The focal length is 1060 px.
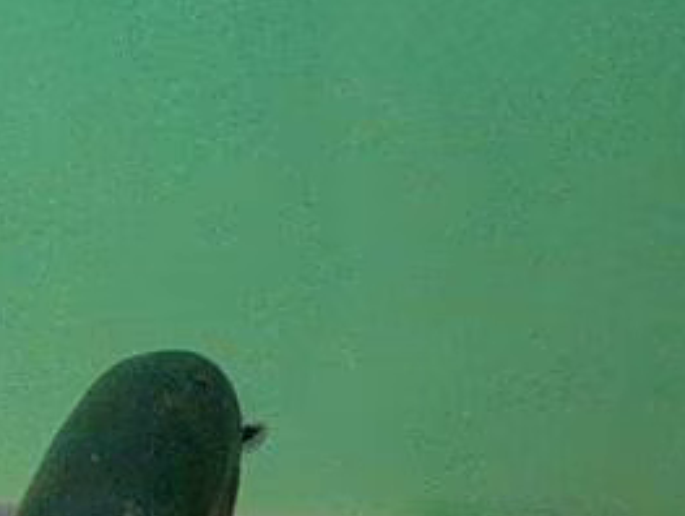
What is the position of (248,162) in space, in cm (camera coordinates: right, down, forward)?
(-2.3, -2.3, 26.4)

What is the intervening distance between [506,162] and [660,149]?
1.45 inches

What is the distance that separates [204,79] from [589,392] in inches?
5.34

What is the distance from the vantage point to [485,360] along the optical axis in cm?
29.0

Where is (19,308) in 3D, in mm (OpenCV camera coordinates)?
(-89, 15, 295)

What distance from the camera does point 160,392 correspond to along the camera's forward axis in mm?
92

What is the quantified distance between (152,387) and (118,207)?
0.613ft

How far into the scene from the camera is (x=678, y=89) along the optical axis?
243mm

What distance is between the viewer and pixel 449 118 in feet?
0.828

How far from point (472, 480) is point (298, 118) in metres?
0.128

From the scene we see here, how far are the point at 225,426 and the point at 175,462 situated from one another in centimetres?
1.5

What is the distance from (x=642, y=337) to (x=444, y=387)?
0.186ft

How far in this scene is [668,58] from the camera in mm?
239

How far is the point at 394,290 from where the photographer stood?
11.02 inches

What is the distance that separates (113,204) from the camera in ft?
0.898

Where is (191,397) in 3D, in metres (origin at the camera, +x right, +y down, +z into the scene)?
(-0.014, 0.013, 0.094)

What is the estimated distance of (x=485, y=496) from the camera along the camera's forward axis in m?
0.319

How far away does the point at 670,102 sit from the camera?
24.5 cm
